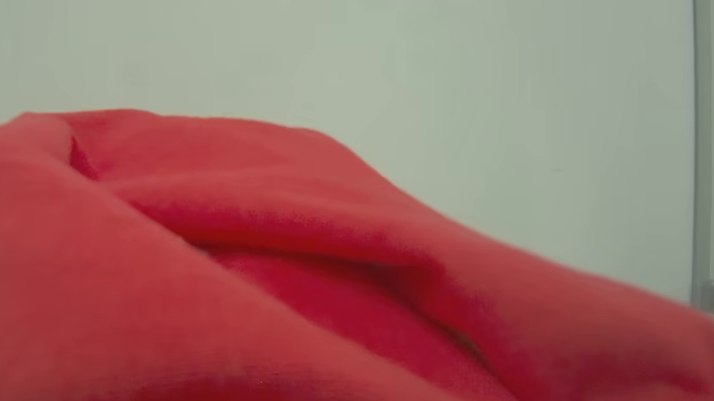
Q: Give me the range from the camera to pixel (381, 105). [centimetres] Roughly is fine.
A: Roughly 57cm
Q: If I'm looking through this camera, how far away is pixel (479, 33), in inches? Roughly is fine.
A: Roughly 25in
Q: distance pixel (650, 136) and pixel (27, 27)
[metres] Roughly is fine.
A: Roughly 0.82m
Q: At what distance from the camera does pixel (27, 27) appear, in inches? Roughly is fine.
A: Roughly 14in
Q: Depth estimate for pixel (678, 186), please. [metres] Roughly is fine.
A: Roughly 0.88m
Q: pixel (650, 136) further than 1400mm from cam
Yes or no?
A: No
